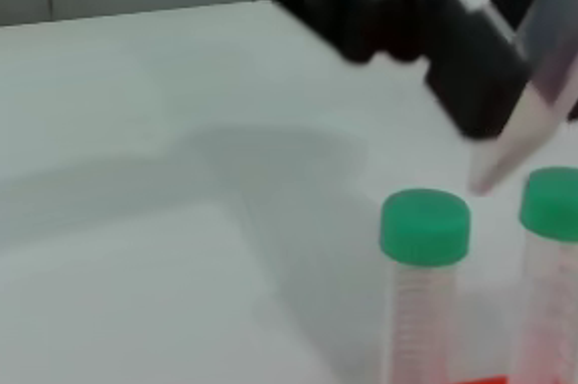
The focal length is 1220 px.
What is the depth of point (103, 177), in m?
0.60
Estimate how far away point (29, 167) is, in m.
0.61
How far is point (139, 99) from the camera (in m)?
0.69
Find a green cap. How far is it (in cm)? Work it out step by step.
Position in the image: (425, 222)
Opposite edges: (381, 228), (470, 228)
Span in the image = 470 - 381 = 89 px
Real span ≈ 2.1 cm
Depth = focal length · real span / span in the image = 1220 · 2.1 / 89 = 28.8 cm
